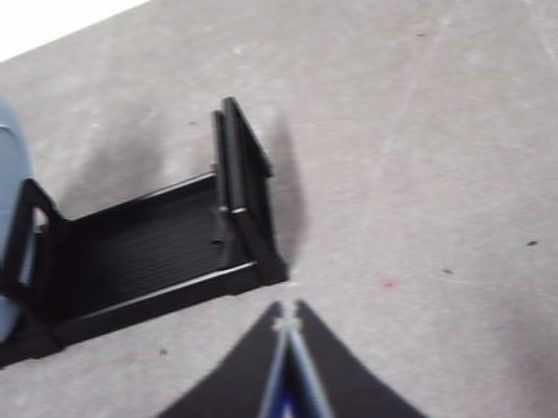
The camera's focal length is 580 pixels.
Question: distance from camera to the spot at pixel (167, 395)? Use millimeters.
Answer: Maybe 377 mm.

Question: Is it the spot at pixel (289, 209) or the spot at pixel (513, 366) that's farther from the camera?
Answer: The spot at pixel (289, 209) is further away.

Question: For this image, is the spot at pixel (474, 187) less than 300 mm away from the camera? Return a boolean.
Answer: false

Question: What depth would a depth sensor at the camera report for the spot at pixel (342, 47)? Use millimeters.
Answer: Roughly 553 mm from the viewpoint.

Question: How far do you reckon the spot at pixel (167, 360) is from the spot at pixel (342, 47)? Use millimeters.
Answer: ~329 mm

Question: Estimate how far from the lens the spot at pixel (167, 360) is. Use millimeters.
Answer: Maybe 395 mm.

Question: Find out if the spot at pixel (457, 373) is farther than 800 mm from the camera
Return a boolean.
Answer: false

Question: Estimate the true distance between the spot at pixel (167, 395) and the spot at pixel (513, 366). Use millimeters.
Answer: Straight line: 209 mm.

